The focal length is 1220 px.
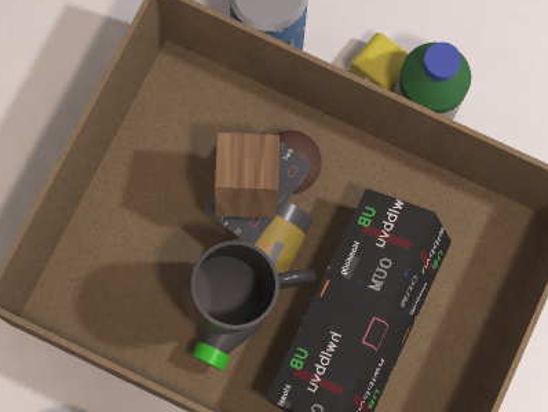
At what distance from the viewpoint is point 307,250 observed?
1091mm

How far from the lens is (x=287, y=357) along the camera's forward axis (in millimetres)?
1003

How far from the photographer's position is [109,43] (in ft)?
3.725

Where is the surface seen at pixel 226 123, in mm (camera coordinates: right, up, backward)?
(-43, 75, -1116)

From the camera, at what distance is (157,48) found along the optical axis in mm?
1118

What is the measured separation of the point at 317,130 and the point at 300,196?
6.4cm

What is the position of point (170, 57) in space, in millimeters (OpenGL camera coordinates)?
(-96, 137, -1130)

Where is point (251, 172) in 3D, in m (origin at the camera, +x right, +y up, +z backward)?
(-0.018, 0.026, -0.982)

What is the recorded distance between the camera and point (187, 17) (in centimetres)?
104.8

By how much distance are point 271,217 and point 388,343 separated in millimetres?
143

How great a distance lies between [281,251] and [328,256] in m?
0.066

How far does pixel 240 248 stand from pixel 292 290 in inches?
5.14

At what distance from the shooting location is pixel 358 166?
3.638ft

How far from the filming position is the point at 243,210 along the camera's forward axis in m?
1.010

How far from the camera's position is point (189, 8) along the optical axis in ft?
3.370

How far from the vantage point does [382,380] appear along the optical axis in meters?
1.028
